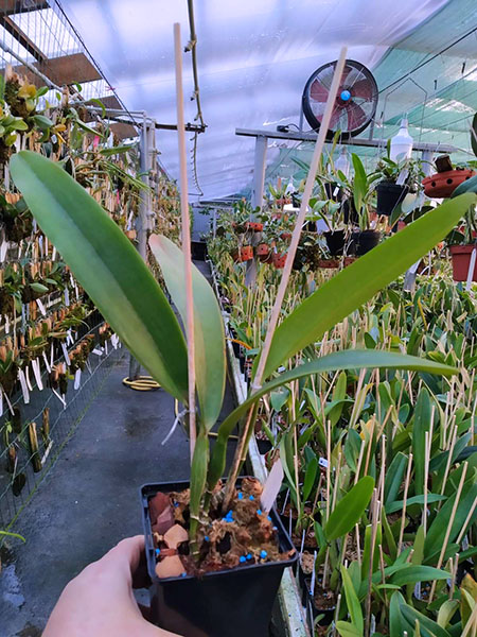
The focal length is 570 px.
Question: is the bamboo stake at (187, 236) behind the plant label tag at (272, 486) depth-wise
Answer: nope

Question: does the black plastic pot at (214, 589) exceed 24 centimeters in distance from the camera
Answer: yep

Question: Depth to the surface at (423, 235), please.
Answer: 40.4 centimeters

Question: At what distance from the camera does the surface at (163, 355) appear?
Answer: 46.7 centimeters

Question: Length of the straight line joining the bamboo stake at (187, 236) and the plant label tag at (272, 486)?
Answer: 23.8 centimeters

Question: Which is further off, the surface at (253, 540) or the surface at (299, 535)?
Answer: the surface at (299, 535)

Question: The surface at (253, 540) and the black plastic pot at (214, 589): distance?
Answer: 5.1 centimeters

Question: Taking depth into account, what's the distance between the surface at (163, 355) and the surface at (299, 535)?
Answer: 37.3 centimeters

